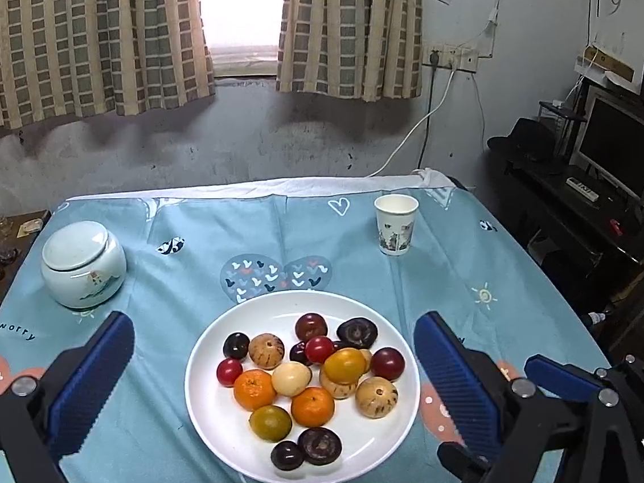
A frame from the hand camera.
Estimate the camera's range to the lid at (72, 246).
Options: 161.4 cm | 43.7 cm | 84.0 cm | 22.7 cm
43.7 cm
Measure the paper cup for me, longest side.
Options: 6.8 cm | 21.6 cm | 10.0 cm | 14.7 cm
10.0 cm
Of the two, the white plate and the paper cup, which is closest to the camera?
Options: the paper cup | the white plate
the white plate
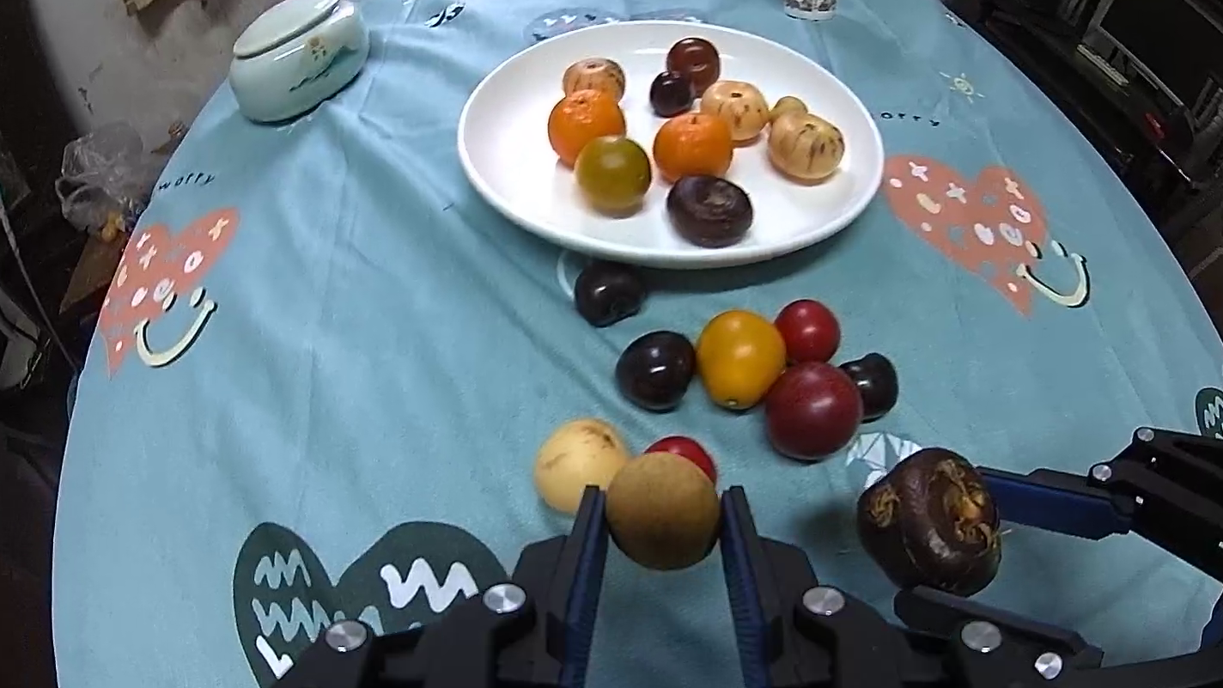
Estimate the camera's range to the small brown fruit at (659, 504).
Options: 10.9 cm | 5.7 cm | 1.5 cm | 3.0 cm
10.9 cm
Of the two, the white plate and the pale yellow fruit at (587, 450), which is closest to the camera?
Options: the pale yellow fruit | the white plate
the pale yellow fruit
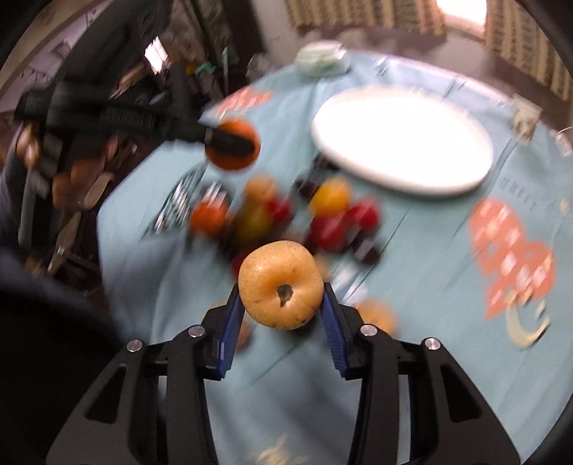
Estimate the camera's range to the tan-yellow round fruit at (281, 284).
Options: 5.1 cm | 7.5 cm | 15.7 cm | 10.8 cm
10.8 cm
